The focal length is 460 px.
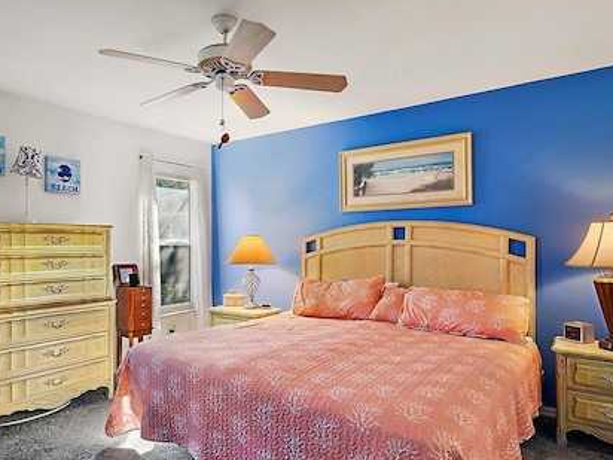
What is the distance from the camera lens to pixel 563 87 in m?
3.60

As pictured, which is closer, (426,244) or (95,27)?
(95,27)

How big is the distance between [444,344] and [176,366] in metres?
1.62

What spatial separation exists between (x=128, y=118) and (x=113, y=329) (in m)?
2.00

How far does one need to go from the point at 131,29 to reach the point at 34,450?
2.58 m

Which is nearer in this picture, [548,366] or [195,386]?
[195,386]

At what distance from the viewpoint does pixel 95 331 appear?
11.2ft

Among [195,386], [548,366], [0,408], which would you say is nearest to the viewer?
[195,386]

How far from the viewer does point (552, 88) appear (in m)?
3.64

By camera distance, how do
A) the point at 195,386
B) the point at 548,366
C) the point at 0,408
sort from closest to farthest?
the point at 195,386
the point at 0,408
the point at 548,366

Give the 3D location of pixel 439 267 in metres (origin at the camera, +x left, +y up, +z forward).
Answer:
(-1.07, -0.32, 3.92)

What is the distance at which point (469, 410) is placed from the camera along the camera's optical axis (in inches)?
75.0

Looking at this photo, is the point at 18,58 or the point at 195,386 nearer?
the point at 195,386

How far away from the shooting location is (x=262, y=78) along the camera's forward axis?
2.48 meters

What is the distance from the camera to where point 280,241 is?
4859mm

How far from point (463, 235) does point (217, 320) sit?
2.35m

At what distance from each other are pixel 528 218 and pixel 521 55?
118 centimetres

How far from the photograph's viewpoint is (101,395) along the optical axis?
3617 mm

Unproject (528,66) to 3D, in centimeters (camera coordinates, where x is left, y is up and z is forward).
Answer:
(-147, 110, 338)

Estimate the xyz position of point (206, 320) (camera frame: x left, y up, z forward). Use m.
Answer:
(1.17, -1.05, 5.10)

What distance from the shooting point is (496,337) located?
3131 mm

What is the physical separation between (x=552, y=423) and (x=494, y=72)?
2.49m

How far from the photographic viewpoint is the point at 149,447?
105 inches
